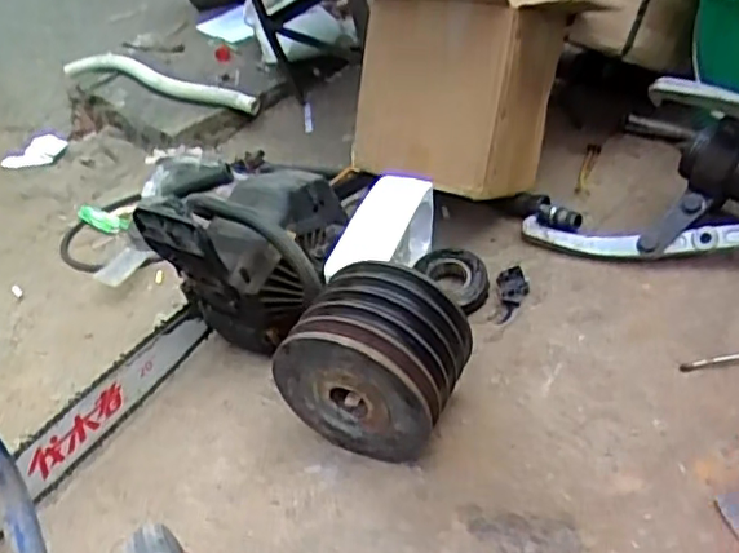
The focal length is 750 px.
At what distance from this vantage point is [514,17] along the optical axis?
0.65 metres

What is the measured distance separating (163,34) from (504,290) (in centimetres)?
58.5

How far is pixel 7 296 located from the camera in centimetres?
111.9

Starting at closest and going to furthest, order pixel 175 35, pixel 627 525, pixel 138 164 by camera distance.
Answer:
pixel 627 525
pixel 175 35
pixel 138 164

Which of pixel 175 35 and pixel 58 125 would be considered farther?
pixel 58 125

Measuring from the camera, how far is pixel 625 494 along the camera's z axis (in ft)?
2.65

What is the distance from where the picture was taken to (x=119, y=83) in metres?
1.14

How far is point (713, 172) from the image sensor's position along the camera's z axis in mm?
812

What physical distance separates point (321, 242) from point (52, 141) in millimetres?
595

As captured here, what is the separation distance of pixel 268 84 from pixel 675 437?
69.4cm

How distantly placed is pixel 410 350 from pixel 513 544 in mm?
238

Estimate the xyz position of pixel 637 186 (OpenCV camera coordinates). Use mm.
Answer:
(324, -108, 900)

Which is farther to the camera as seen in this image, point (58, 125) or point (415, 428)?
point (58, 125)

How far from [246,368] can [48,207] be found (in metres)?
0.49

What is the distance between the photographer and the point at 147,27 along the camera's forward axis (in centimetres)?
103.1

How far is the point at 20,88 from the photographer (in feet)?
4.08

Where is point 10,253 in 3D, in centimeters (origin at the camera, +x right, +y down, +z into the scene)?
(-56.1, -3.5, 116.6)

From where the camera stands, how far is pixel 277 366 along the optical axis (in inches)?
34.32

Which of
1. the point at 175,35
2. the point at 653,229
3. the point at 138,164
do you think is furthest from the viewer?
the point at 138,164

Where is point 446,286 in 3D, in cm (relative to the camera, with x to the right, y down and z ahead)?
(10.2, 1.3, 99.1)

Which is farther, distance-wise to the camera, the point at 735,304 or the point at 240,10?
the point at 240,10

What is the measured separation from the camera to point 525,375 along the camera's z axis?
923 millimetres

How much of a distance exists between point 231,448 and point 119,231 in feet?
1.39
